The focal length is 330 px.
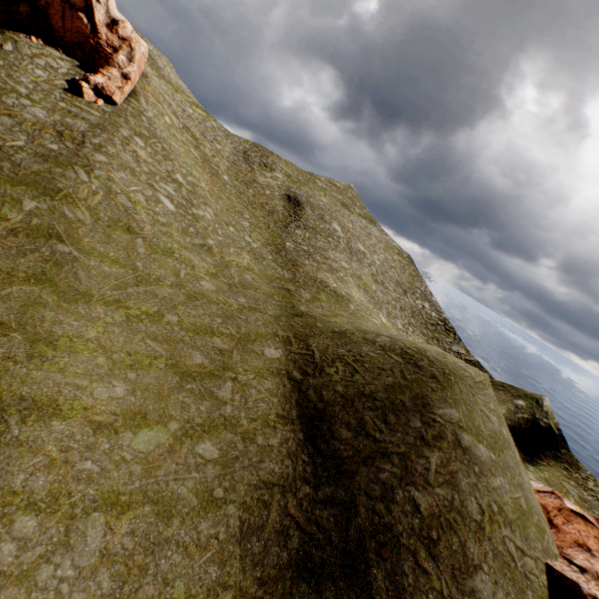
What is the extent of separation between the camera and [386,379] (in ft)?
60.3

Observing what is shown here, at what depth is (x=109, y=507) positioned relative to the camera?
37.6ft

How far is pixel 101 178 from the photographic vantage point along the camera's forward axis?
2211 centimetres

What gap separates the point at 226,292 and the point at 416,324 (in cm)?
2937

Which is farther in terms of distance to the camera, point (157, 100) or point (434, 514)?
point (157, 100)

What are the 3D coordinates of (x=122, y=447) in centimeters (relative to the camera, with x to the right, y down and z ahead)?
(-694, 583, 1290)

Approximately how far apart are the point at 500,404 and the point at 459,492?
2372cm

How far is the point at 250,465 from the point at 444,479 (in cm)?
885

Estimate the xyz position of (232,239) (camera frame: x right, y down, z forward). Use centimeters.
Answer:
(-607, -542, 3007)

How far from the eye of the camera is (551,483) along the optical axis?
28.2 metres

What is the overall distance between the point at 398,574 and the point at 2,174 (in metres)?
27.3

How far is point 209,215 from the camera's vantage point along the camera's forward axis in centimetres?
2997

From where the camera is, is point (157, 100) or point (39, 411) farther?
point (157, 100)

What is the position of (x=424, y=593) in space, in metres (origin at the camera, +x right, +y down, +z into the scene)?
(4.79, 11.23, 12.20)

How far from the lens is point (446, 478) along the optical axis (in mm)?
14818

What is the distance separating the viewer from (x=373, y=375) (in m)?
18.7

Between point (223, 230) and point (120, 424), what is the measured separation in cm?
2043

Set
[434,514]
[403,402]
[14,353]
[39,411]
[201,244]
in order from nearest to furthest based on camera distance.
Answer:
[39,411], [14,353], [434,514], [403,402], [201,244]

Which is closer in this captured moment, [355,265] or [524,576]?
[524,576]

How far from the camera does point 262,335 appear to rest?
21148 mm

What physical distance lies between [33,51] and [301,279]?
2769 centimetres

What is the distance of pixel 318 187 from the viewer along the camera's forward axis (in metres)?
62.0

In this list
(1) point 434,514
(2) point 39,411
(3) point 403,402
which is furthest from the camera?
(3) point 403,402
